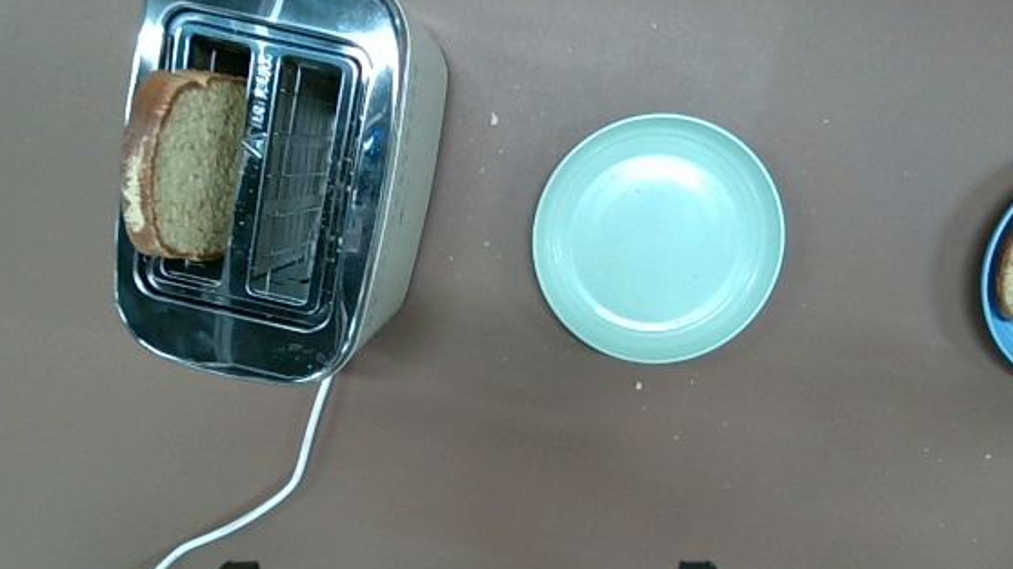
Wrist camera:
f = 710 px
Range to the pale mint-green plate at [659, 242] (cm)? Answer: 57.4 cm
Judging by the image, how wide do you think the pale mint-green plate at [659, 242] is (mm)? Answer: 198 mm
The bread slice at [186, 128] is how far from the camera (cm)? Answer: 37.2 cm
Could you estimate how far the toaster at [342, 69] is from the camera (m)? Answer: 0.385 m
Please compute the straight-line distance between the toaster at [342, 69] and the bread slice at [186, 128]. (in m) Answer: 0.088 m
